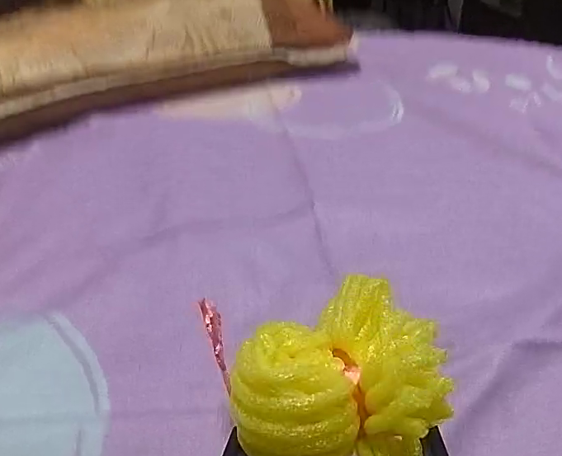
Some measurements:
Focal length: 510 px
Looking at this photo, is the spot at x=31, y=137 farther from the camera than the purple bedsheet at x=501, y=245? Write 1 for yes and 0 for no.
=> 1
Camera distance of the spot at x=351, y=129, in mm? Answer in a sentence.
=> The z-distance from the camera to the spot at x=351, y=129 is 422 mm.
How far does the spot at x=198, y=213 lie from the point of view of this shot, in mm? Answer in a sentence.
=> The depth of the spot at x=198, y=213 is 314 mm.
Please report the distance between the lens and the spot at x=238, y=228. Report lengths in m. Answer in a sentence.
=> Measured from the camera, the spot at x=238, y=228 is 0.298 m away.
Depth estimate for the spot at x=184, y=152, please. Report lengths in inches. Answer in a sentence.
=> The camera sees the spot at x=184, y=152 at a depth of 15.5 in.
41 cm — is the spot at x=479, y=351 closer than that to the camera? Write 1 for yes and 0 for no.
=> 1
